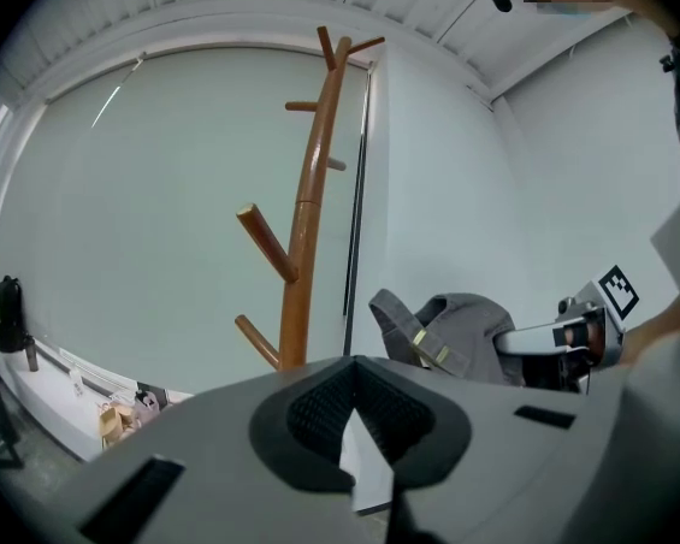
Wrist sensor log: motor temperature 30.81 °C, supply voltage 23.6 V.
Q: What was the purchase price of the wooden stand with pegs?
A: The price of the stand cannot be determined from the photograph.
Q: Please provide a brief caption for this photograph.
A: Wooden coat rack in a bright room
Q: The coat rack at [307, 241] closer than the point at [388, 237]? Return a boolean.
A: True
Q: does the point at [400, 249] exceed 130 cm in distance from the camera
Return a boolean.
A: False
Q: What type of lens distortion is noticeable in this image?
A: Wide-angle fisheye distortion
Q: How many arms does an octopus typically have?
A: Eight arms
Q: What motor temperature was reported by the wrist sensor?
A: 30.81 °C
